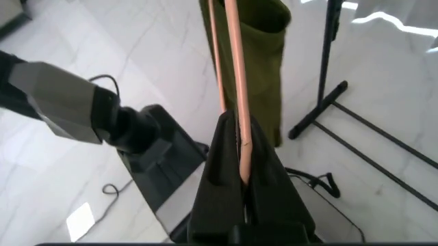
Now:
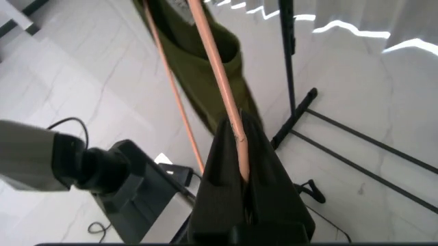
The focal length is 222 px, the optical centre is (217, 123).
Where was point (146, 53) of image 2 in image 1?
[173, 26]
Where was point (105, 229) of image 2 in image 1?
[118, 191]
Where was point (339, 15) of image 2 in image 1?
[384, 6]
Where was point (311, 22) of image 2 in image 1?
[353, 11]
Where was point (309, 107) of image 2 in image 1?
[336, 100]
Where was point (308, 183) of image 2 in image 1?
[326, 176]
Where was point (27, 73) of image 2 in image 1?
[55, 34]
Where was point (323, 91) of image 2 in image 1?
[353, 86]
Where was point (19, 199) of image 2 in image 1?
[41, 153]
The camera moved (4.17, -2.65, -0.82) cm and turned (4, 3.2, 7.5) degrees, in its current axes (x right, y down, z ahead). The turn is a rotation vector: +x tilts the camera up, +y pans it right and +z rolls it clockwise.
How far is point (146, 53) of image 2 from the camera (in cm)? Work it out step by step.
Same point in image 1: (173, 26)
Lens distortion: small
Without the rotation = (173, 26) rotated by (-4, -3.2, -7.5) degrees = (150, 50)
Disparity in x = 150 − 146 = 4 px, too small to triangulate
Estimated depth ≈ 175.7 cm
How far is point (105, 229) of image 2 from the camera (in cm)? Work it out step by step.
Same point in image 1: (118, 191)
Lens distortion: small
Without the rotation = (118, 191) rotated by (-4, -3.2, -7.5) degrees = (111, 224)
Disparity in x = 111 − 105 = 6 px, too small to triangulate
Estimated depth ≈ 117.3 cm
